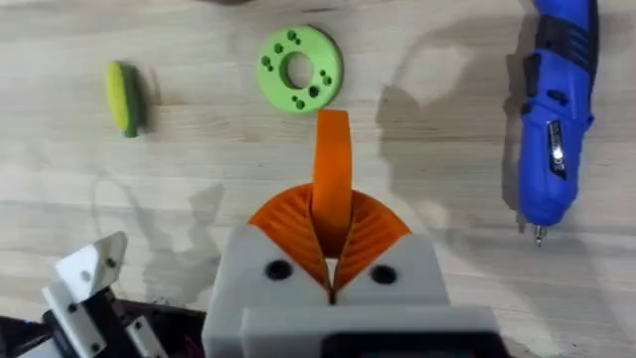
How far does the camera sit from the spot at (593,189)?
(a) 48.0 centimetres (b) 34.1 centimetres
b
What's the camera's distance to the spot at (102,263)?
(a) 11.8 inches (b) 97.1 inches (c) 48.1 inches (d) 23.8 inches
a
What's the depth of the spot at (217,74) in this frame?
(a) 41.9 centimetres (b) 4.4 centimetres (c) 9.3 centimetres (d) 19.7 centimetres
a
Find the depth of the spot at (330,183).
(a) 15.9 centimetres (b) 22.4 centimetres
a
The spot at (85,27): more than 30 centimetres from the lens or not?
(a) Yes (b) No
a
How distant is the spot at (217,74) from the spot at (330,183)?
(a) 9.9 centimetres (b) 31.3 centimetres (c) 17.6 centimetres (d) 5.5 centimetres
b
